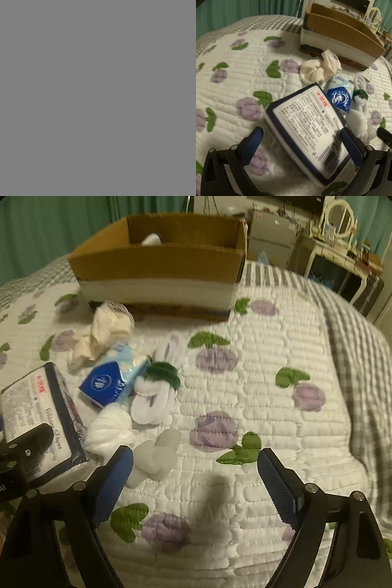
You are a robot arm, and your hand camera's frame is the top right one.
- How far from the camera would you say the small blue tissue packet near column 340, row 96 is?
- 0.157 meters
- How far into the scene is the open cardboard box near column 340, row 36, counting from the camera?
- 0.146 meters
- By how much does the camera's distance to the green bow near column 360, row 93 exceed its distance to the surface at column 284, row 136?
- 0.074 meters
- Tell me the distance from the camera to the surface at column 251, row 88.
- 0.159 meters
